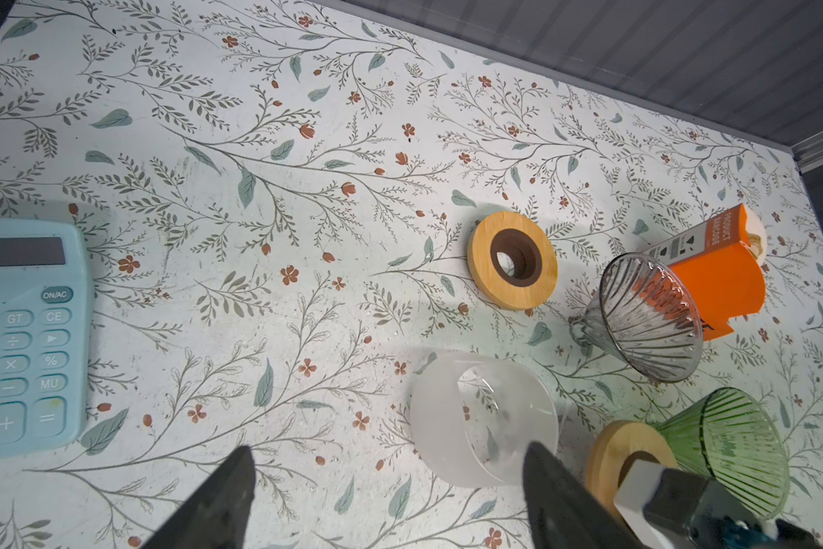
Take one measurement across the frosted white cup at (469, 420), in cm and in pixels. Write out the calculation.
Real span: about 11.2 cm
Edge pixels: (410, 420), (557, 420)
Span in the image = 557 - 410 = 147 px
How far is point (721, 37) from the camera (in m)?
0.483
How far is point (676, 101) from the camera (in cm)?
58.5
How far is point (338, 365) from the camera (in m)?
0.306
